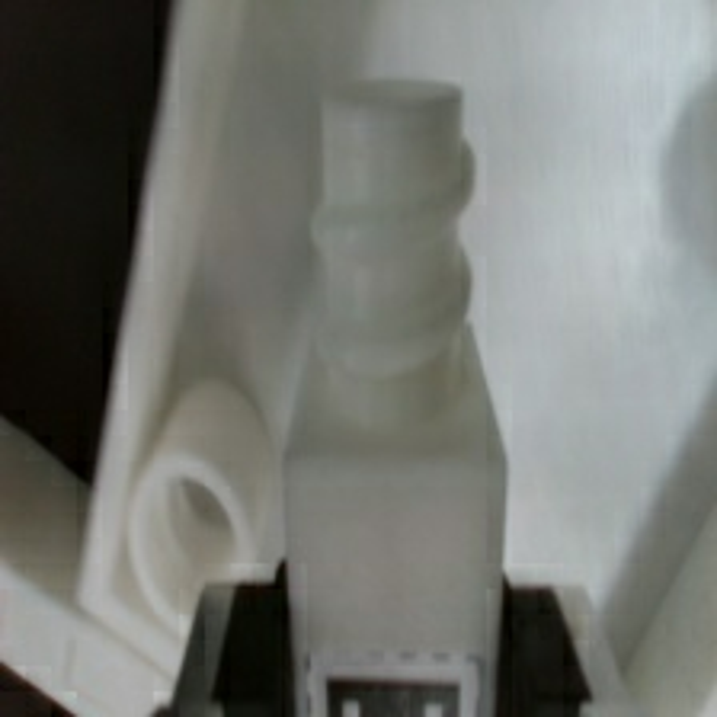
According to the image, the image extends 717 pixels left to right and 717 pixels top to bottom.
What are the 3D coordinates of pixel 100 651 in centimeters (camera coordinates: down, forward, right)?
(4.8, 14.6, -7.5)

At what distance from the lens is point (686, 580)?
150mm

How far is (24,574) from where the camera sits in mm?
141

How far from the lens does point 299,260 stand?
0.143 meters

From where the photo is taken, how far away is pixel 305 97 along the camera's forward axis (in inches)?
5.22

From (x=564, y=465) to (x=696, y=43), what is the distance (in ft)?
0.234

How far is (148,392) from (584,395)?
0.124m

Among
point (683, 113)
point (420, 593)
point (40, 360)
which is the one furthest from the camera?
point (40, 360)

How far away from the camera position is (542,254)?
138 millimetres

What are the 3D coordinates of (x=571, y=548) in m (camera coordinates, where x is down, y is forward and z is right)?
(0.035, 0.159, 0.065)

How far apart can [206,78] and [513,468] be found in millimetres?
107

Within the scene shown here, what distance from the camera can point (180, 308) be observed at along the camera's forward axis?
0.148 meters

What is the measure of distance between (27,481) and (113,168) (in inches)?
2.43

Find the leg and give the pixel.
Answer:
(398,385)

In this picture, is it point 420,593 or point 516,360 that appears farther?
point 516,360

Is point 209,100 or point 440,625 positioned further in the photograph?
point 209,100

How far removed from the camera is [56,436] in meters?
0.160

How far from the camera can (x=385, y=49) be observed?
129mm
